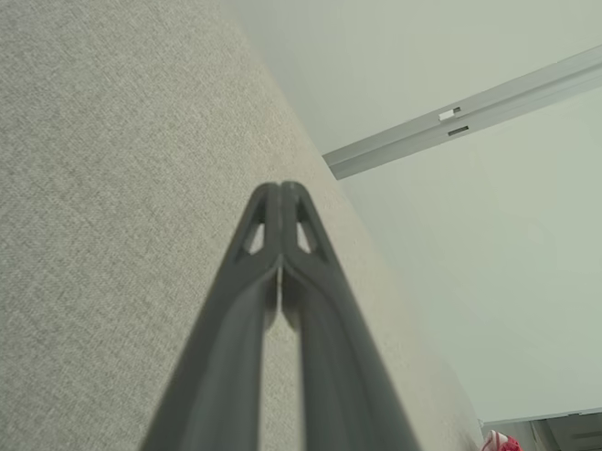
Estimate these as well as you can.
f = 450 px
Check which of the surface at (x=90, y=204) and the surface at (x=410, y=351) is farther from the camera.
A. the surface at (x=90, y=204)
B. the surface at (x=410, y=351)
-> B
Which is more close to camera, the surface at (x=521, y=153) or the surface at (x=58, y=228)?
A. the surface at (x=58, y=228)
B. the surface at (x=521, y=153)
-> A
The surface at (x=127, y=391) — depth?
A. 745 mm
B. 177 mm
C. 363 mm
-> B
Which is nearer to the camera, would you say: the surface at (x=243, y=173) or the surface at (x=425, y=36)?
A. the surface at (x=425, y=36)
B. the surface at (x=243, y=173)
-> B
Quick check: how far is the surface at (x=521, y=153) from the surface at (x=90, y=204)?
A. 3016 mm
B. 1544 mm
C. 404 mm
D. 790 mm
-> D
